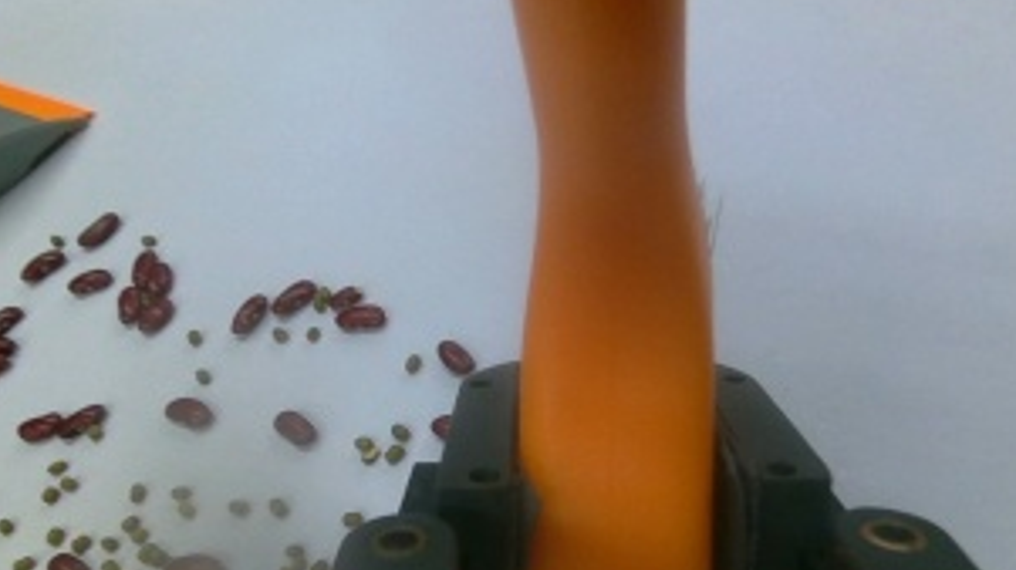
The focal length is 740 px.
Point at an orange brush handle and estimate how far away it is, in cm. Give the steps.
Pixel: (619, 382)
Edge pixels: (521, 379), (710, 375)
Size in pixels = √((710 − 521)² + (379 − 375)²) = 189 px
Physical size ≈ 2.2 cm
Distance = focal length × physical size / size in pixels = 740 × 2.2 / 189 = 8.6 cm
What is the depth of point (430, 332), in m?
0.23
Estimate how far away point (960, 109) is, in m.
0.24
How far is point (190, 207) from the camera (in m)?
0.28
